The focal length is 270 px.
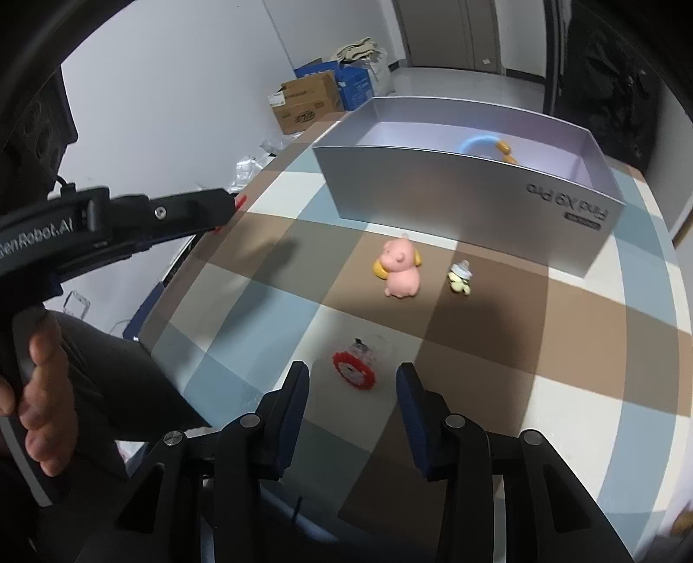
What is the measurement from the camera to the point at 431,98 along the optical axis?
15.7 centimetres

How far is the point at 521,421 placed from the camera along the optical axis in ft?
0.32

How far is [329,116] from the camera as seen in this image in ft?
1.04

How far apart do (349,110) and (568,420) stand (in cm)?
136.9

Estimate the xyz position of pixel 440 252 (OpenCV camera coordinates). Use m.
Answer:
(0.053, -0.029, 0.157)

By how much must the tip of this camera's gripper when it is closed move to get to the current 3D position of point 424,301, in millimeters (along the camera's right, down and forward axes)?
(37, -36, 14)

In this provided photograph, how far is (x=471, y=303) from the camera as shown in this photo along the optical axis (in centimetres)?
13.5

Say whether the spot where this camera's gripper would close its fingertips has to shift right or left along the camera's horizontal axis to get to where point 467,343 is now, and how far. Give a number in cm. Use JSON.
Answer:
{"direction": "right", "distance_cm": 5.6}

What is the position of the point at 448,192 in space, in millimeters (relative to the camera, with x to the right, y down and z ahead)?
(51, -58, 130)

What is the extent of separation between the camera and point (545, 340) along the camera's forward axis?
0.372ft

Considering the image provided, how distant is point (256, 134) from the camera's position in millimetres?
942

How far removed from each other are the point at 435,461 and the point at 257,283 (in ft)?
0.53

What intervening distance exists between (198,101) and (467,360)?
1.12 meters

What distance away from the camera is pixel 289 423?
0.08m

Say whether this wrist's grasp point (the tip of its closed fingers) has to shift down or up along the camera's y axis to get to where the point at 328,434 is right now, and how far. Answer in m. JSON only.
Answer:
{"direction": "down", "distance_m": 0.029}

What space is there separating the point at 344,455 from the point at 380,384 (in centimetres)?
4.0

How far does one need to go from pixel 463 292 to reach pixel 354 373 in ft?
0.24

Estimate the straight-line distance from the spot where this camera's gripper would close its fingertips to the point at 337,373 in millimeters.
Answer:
11

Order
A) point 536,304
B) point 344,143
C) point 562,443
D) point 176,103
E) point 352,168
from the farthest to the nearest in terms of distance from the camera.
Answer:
point 176,103
point 344,143
point 352,168
point 536,304
point 562,443

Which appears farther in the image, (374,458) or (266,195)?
(266,195)

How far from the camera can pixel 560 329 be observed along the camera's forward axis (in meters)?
0.11

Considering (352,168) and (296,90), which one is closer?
(352,168)

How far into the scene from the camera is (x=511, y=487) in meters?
0.05

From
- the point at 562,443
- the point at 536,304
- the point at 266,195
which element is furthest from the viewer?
the point at 266,195

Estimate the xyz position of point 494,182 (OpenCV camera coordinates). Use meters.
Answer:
(0.069, -0.058, 0.109)

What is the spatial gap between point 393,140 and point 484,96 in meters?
1.63

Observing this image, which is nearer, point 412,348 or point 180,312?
point 412,348
